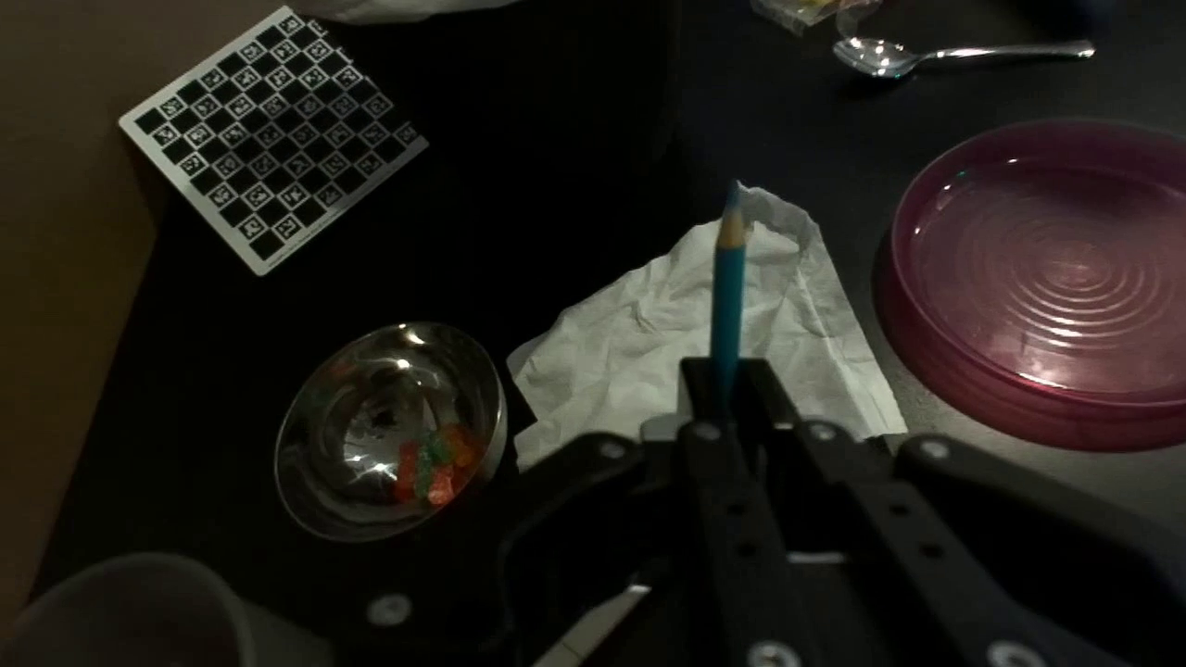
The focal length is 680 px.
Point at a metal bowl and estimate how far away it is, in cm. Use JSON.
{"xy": [405, 385], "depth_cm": 36.8}
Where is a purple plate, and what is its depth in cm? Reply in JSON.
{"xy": [1031, 295], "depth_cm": 36.2}
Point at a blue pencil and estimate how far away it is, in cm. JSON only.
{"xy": [730, 246], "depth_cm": 15.5}
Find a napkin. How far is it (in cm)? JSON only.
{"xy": [595, 371], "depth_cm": 39.6}
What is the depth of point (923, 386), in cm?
35.1
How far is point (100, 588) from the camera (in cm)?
20.2
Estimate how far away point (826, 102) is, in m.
0.477
